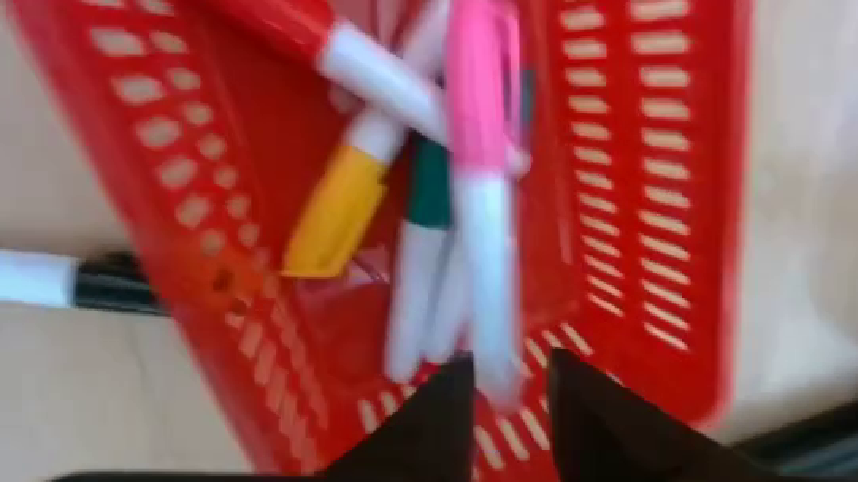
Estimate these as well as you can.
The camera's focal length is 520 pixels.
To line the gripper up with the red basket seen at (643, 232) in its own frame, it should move 37mm to the right and 21mm up.
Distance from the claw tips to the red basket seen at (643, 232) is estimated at 52mm.
